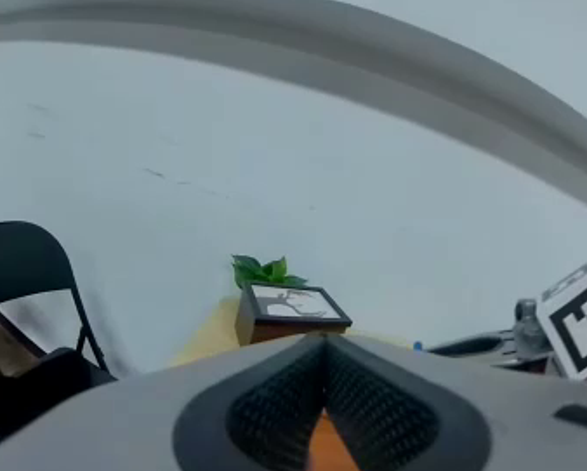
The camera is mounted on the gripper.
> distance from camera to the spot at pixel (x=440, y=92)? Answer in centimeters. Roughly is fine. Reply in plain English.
The range from the camera to the spot at pixel (x=440, y=92) is 58 cm.
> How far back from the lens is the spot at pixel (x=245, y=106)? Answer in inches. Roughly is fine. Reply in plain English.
Relative to the camera, the spot at pixel (x=245, y=106) sits at a depth of 26 in.
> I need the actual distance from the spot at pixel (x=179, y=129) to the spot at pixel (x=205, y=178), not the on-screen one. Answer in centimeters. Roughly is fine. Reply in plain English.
Going straight from the spot at pixel (x=179, y=129) to the spot at pixel (x=205, y=178) covers 16 cm.
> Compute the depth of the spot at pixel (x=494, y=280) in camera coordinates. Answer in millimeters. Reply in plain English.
Relative to the camera, the spot at pixel (x=494, y=280) sits at a depth of 659 mm.
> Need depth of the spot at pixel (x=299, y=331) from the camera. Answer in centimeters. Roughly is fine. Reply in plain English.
Relative to the camera, the spot at pixel (x=299, y=331) sits at a depth of 49 cm.
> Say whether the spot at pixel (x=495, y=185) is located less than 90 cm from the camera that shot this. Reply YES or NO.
YES
